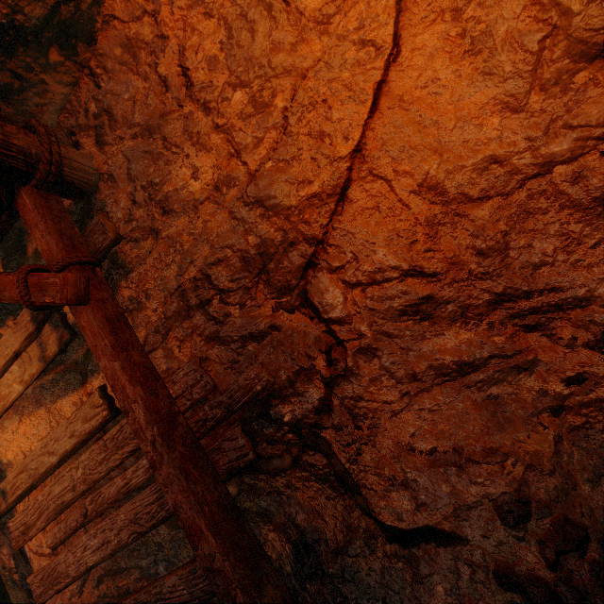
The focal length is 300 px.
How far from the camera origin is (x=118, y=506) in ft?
8.57

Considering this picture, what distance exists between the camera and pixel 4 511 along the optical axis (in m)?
2.68

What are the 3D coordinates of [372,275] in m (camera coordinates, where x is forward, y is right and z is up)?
(1.72, 0.40, 0.15)

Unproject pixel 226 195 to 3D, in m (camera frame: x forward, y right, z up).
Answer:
(2.16, -0.54, 0.76)

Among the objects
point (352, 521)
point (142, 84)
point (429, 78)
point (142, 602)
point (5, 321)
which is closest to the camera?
point (429, 78)

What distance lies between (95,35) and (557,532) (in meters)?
4.27

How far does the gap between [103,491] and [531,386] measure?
9.65 feet

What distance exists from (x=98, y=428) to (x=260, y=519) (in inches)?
54.2

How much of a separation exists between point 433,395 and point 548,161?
1.38 metres

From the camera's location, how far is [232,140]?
2117 mm

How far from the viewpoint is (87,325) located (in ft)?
6.08

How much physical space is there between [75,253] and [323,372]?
1.76 meters

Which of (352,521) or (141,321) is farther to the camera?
(141,321)

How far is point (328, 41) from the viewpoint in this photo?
1.93m

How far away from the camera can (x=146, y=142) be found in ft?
7.91

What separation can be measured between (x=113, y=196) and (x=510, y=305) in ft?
9.92

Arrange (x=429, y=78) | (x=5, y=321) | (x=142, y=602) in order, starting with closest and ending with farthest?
(x=429, y=78), (x=142, y=602), (x=5, y=321)

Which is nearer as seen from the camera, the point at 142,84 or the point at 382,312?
the point at 382,312

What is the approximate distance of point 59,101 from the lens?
253 cm

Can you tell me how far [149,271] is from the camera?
7.75ft

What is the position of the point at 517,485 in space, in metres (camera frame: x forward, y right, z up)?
(1.49, 1.06, -0.90)

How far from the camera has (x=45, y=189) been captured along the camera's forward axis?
2.11 meters

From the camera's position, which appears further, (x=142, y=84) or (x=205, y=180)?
(x=142, y=84)
